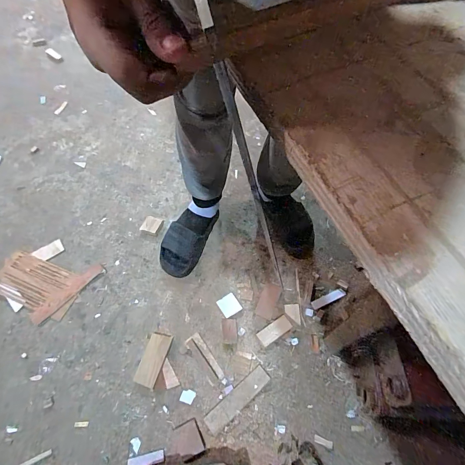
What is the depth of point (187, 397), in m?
0.736
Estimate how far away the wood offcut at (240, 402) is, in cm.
72.3
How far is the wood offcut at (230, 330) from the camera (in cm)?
80.3
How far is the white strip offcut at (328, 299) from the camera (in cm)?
84.2
